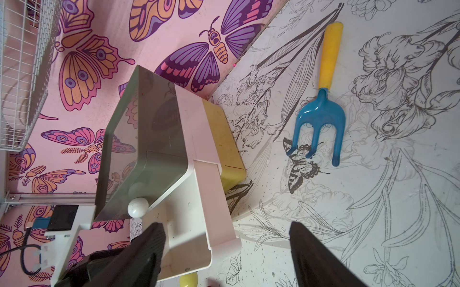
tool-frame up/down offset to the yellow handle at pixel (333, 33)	up 116 mm
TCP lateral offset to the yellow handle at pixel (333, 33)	right 168 mm
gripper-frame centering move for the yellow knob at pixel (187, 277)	left 59 mm and down 196 mm
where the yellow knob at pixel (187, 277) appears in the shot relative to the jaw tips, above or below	below
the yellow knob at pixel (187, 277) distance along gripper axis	70 mm
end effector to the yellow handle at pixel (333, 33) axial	238 mm
